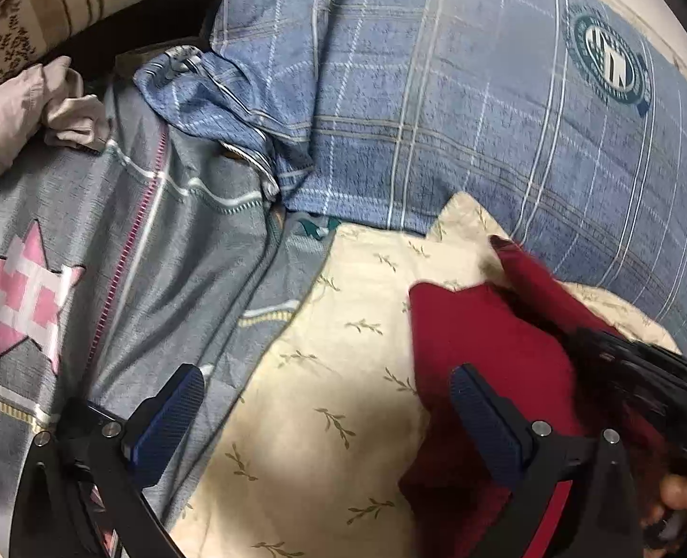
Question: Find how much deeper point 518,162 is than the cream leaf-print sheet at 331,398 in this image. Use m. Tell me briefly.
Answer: Point 518,162 sits deeper in the scene than the cream leaf-print sheet at 331,398, by 0.092 meters.

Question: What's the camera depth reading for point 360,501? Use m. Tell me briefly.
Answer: The distance from the camera to point 360,501 is 0.114 meters.

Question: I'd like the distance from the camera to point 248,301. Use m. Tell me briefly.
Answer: Point 248,301 appears at a camera distance of 0.210 meters.

